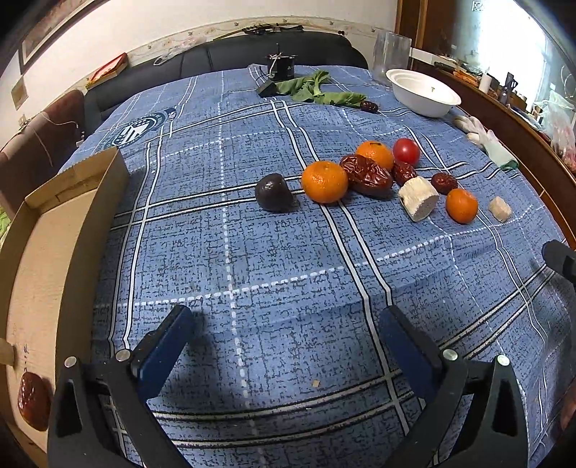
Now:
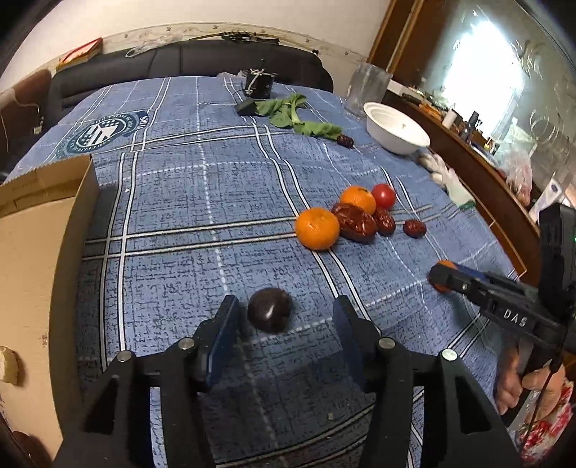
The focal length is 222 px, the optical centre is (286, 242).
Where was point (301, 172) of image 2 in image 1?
[315, 136]
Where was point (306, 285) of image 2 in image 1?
[308, 237]
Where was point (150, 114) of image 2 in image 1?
[178, 109]
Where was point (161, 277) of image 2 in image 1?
[172, 235]
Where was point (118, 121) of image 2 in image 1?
[149, 119]
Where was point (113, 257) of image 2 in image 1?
[136, 223]
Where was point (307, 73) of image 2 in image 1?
[337, 55]
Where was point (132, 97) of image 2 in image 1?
[162, 98]
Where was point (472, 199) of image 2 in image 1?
[514, 160]
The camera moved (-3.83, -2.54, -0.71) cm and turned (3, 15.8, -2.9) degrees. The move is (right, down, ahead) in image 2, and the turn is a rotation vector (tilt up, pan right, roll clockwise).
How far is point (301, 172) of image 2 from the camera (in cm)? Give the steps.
Match in image 1: (315, 136)
Lens distortion: too large to triangulate
Depth: about 22.1 cm
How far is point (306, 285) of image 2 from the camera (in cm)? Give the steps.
Match in image 1: (308, 237)
Lens distortion: small
Corrected for the turn = (308, 237) rotated by (-3, -15.8, 2.9) degrees = (246, 248)
Parallax in x = 246 - 306 = -60 px
Pixels from centre = 246 - 286 = -40 px
Depth = (focal length * move right - pixels from centre * move ahead) / parallax = (222 * (-3.83) - (-40) * (-0.71)) / (-60) = (-850.26 - 28.4) / (-60) = -878.66 / (-60) = 14.6 cm
